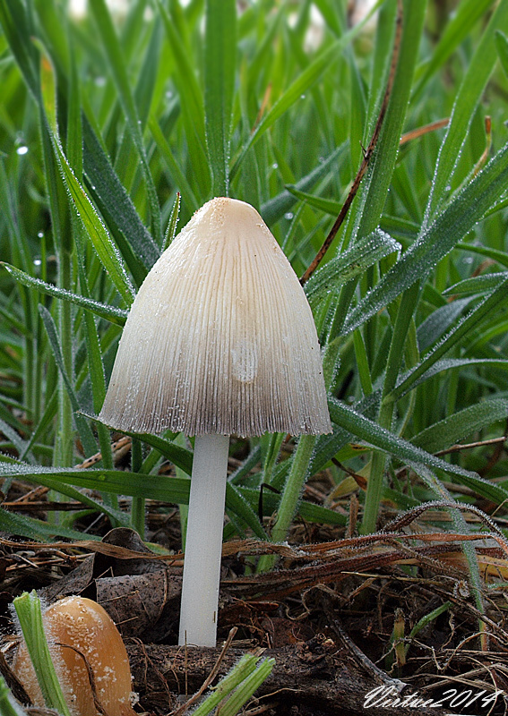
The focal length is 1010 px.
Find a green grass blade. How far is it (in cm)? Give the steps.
Position in the image: (95, 230)
Edge pixels: (54, 142), (131, 302)
Size in the image = sqrt((131 - 54)^2 + (302 - 142)^2) = 178 px
Real size ≈ 2.6 cm
Distance from the camera = focal length * real size / size in the image = 1010 * 2.6 / 178 = 14.8 cm
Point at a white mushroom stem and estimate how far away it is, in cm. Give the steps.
Position in the image: (204, 541)
Edge pixels: (195, 644), (211, 435)
Size in the image = sqrt((211 - 195)^2 + (644 - 435)^2) = 210 px
Real size ≈ 3.0 cm
Distance from the camera = focal length * real size / size in the image = 1010 * 3.0 / 210 = 14.4 cm
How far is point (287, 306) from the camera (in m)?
0.137
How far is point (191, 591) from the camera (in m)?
0.143
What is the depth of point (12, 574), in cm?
15.4
